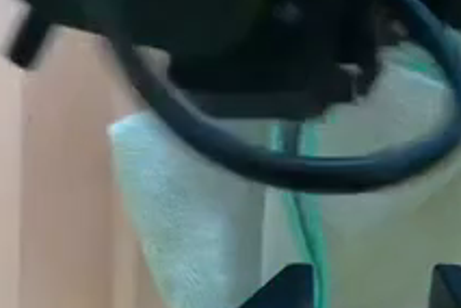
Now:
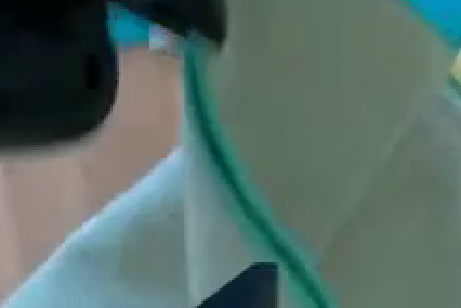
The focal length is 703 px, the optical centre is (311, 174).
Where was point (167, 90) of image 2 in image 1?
out of view
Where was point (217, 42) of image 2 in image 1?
moved
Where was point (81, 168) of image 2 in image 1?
hidden
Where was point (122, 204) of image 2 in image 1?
hidden
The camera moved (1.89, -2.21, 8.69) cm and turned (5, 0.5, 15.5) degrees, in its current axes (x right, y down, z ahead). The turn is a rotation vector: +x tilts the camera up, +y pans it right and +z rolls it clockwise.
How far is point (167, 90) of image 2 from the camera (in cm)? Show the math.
In image 1: out of view, so can't triangulate
Estimated depth ≈ 31.9 cm
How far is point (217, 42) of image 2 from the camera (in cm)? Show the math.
In image 1: it moved, so can't triangulate
Estimated depth ≈ 19.7 cm
